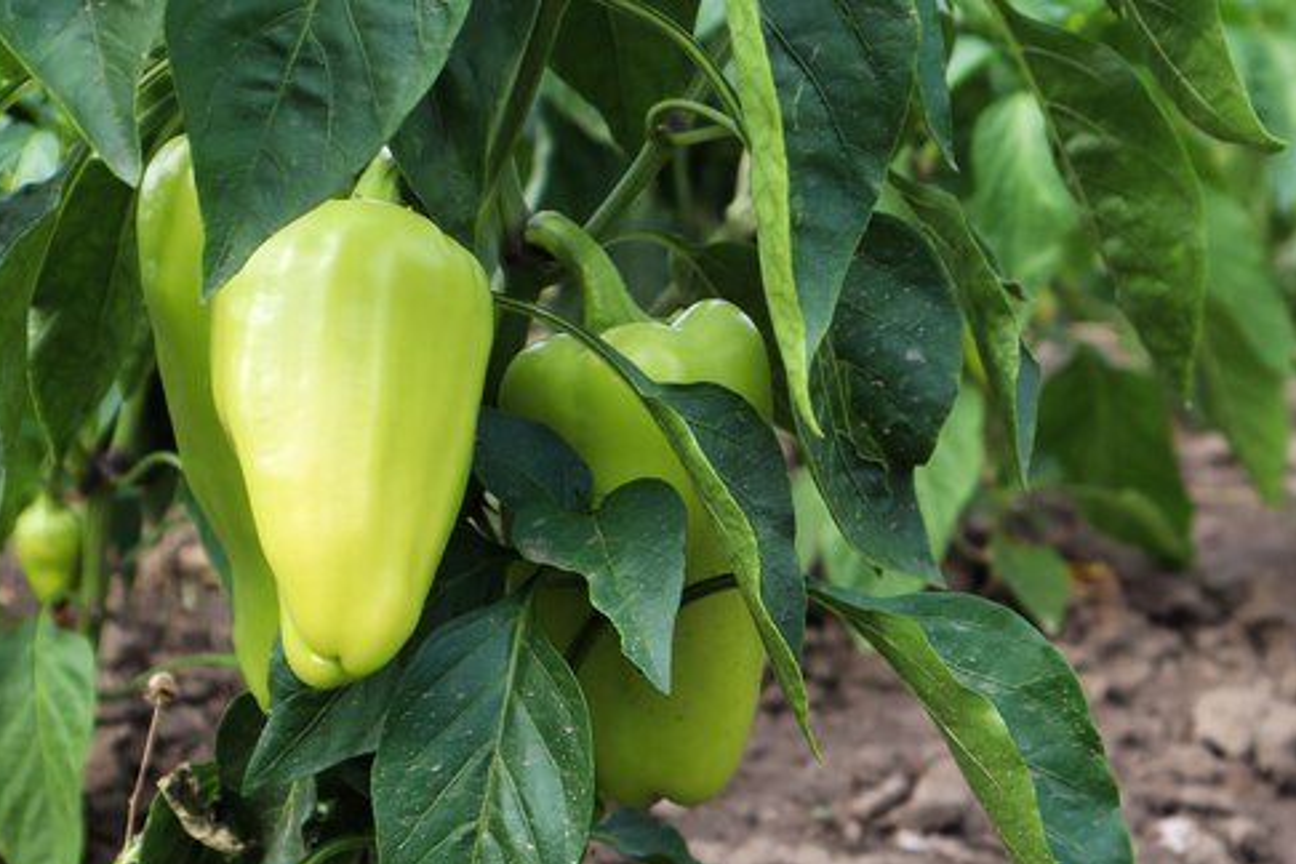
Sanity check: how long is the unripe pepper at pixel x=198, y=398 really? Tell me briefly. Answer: Roughly 11.9cm.
